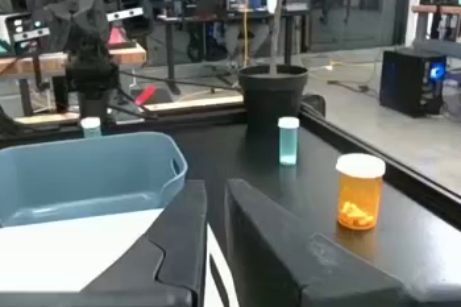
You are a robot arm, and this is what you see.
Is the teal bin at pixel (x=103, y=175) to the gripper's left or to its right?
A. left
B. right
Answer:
A. left
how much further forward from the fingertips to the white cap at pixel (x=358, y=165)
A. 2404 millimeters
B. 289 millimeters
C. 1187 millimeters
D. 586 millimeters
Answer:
B. 289 millimeters
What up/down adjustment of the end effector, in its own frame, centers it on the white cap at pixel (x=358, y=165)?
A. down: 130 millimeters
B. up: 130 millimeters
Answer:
A. down: 130 millimeters
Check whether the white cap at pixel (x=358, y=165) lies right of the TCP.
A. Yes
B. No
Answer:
A. Yes
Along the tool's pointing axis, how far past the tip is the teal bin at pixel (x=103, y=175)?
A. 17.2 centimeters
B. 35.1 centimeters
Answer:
B. 35.1 centimeters
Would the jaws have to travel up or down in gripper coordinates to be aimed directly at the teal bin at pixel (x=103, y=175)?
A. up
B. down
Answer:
B. down
